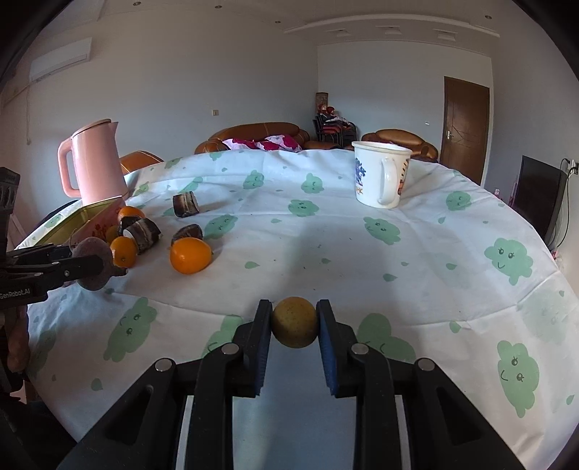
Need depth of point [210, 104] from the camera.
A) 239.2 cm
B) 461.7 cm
A
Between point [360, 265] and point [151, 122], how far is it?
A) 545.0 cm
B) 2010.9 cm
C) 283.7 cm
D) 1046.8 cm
C
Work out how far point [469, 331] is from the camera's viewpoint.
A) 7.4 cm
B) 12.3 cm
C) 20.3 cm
B
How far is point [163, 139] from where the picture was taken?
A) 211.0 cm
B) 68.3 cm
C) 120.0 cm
A
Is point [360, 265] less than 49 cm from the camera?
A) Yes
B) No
A
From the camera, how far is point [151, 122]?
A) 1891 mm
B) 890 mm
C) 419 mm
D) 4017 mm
A
